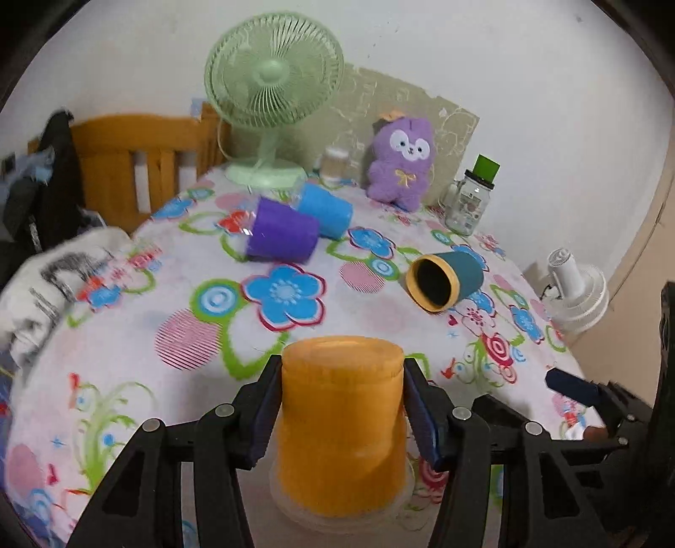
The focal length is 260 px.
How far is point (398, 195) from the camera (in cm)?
50.4
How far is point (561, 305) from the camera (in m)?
0.597
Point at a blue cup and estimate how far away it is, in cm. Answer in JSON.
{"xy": [333, 212], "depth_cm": 31.0}
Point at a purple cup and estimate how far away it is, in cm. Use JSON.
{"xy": [284, 235], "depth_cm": 24.6}
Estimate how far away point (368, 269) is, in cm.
31.7
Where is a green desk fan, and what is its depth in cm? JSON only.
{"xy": [263, 82], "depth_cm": 26.7}
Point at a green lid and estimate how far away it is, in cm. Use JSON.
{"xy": [486, 168], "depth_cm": 42.8}
